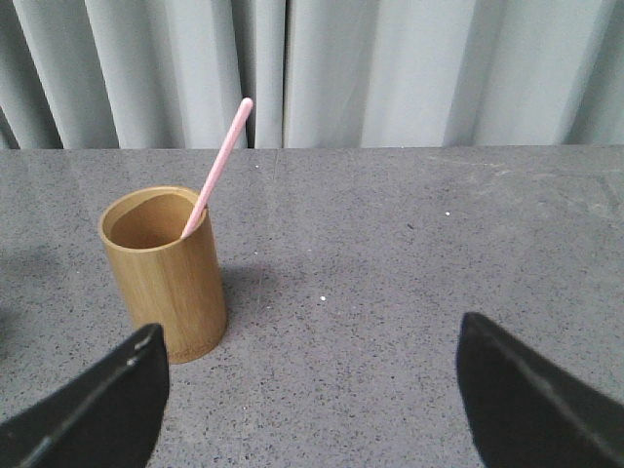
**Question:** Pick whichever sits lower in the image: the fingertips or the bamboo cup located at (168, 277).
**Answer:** the fingertips

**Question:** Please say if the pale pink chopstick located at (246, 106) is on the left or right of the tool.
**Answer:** left

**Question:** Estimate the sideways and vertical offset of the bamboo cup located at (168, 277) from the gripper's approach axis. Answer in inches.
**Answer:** 4.2 in to the left; 3.5 in down

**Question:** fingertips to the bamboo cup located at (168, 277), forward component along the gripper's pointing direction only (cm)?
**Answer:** ~21.4 cm

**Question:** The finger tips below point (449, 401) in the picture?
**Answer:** no

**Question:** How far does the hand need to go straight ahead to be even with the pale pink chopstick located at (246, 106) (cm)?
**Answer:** ~23.6 cm

